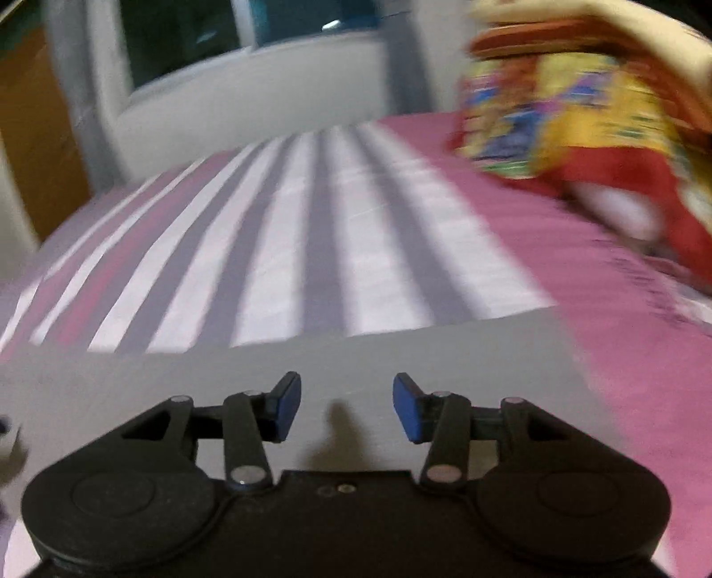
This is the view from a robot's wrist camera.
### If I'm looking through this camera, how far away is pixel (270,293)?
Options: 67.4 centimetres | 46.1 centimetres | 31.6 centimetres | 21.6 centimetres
31.6 centimetres

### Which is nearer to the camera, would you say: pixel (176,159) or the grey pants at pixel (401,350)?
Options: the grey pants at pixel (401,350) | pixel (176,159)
the grey pants at pixel (401,350)

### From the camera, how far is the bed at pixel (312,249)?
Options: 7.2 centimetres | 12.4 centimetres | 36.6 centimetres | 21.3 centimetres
36.6 centimetres

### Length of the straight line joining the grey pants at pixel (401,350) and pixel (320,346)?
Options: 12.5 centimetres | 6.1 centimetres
6.1 centimetres

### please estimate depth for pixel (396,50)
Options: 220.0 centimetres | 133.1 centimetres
133.1 centimetres

